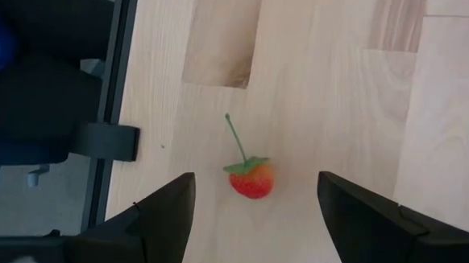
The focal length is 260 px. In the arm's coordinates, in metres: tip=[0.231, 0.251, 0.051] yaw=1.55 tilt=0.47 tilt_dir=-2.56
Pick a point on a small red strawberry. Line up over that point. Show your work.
Small red strawberry: pixel (251, 173)
Going straight down, the gripper lands at: (269, 171)
Offset right in the image ≈ -0.010 m
Offset up in the image ≈ -0.001 m
Image right, in the arm's axes = (cos(yaw), sin(yaw)) = (cos(1.55), sin(1.55)) = (0.021, 1.000)
Image up, in the arm's axes = (-sin(yaw), cos(yaw)) = (-1.000, 0.021)
Move = offset right × image right + offset up × image up = -0.010 × (0.021, 1.000) + (-0.001) × (-1.000, 0.021) = (0.001, -0.010) m
Goal = tip + move = (0.231, 0.251) + (0.001, -0.010) = (0.232, 0.241) m
Length of the move = √(0.001² + (-0.010)²) = 0.010 m
Lined up before the move (within 0.02 m)? 0.010 < 0.02, so yes
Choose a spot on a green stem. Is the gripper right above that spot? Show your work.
Green stem: pixel (226, 116)
Going straight down, the gripper lands at: (269, 171)
Offset right in the image ≈ -0.030 m
Offset up in the image ≈ 0.034 m
Image right, in the arm's axes = (cos(yaw), sin(yaw)) = (cos(1.55), sin(1.55)) = (0.021, 1.000)
Image up, in the arm's axes = (-sin(yaw), cos(yaw)) = (-1.000, 0.021)
Move = offset right × image right + offset up × image up = -0.030 × (0.021, 1.000) + 0.034 × (-1.000, 0.021) = (-0.035, -0.029) m
Goal = tip + move = (0.231, 0.251) + (-0.035, -0.029) = (0.196, 0.222) m
Length of the move = √((-0.035)² + (-0.029)²) = 0.045 m
Lined up (within 0.02 m)? 0.045 ≥ 0.02, so no
